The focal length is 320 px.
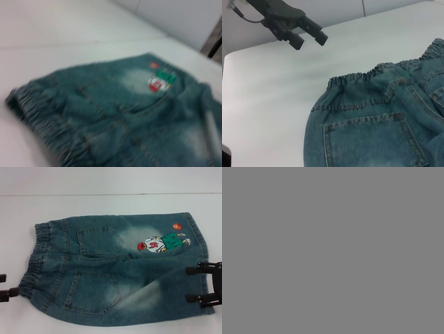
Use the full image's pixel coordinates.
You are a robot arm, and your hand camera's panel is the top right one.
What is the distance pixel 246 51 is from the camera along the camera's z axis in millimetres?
854

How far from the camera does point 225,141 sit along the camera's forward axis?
20.11 inches

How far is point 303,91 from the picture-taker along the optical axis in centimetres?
59.2

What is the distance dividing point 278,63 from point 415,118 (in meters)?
0.38

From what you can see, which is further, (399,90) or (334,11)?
(334,11)

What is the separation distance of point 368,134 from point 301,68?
281 millimetres

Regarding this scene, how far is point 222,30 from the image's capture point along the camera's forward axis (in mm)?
864

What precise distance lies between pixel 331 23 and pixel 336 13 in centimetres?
3.0

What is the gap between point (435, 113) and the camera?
44.3 cm

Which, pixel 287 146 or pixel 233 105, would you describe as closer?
pixel 287 146

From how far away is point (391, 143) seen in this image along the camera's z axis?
0.42m

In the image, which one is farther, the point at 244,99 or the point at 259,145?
the point at 244,99

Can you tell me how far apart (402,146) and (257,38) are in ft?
1.94

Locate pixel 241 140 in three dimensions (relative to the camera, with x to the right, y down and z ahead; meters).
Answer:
(-0.137, 0.085, 0.501)

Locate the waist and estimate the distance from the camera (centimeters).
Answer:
(383, 70), 54.8 centimeters

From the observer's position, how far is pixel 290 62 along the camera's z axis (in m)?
0.72

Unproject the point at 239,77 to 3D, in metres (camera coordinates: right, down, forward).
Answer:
(-0.200, -0.013, 0.713)

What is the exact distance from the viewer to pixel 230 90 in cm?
66.4
